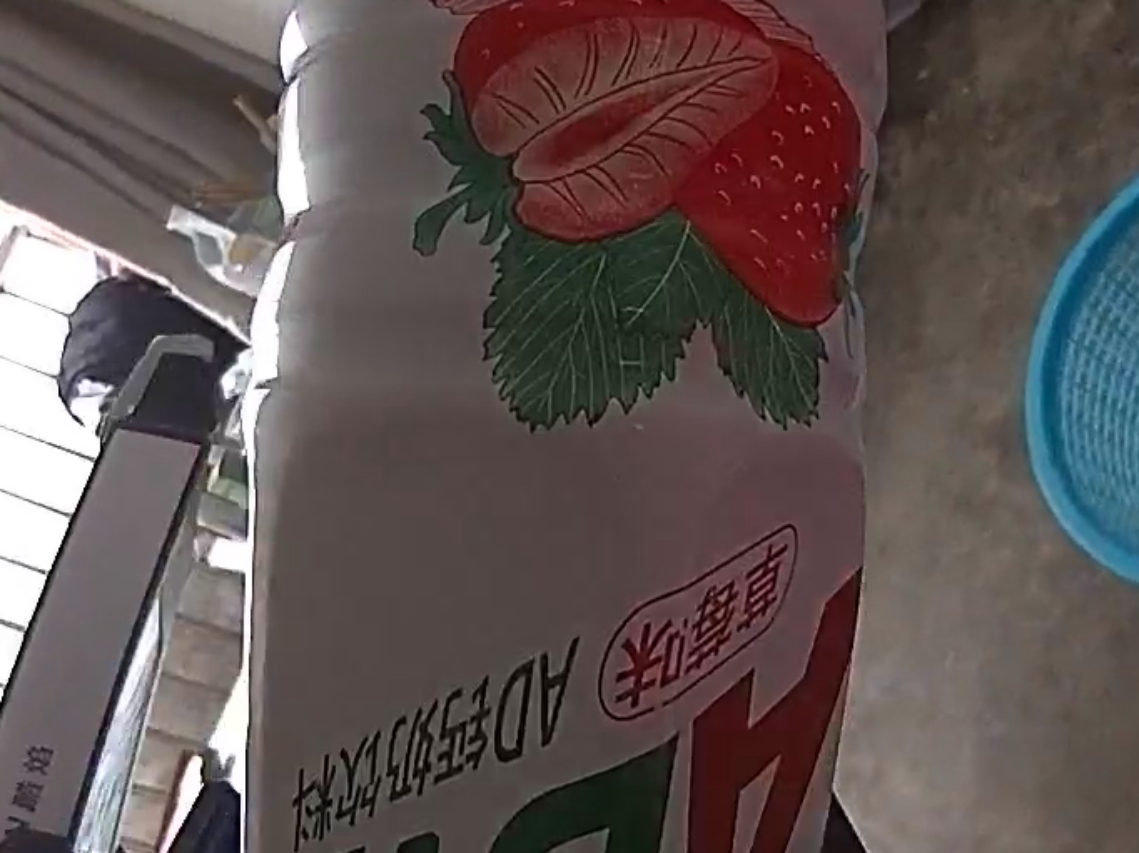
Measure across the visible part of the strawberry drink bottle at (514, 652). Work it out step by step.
Real size ≈ 5.3 cm
Opposite edges: (245, 637), (850, 671)
Size in pixels = √((850 - 245)² + (671 - 637)²) = 606 px
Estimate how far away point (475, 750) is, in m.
0.08
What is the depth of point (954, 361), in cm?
83.4
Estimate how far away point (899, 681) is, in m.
0.78
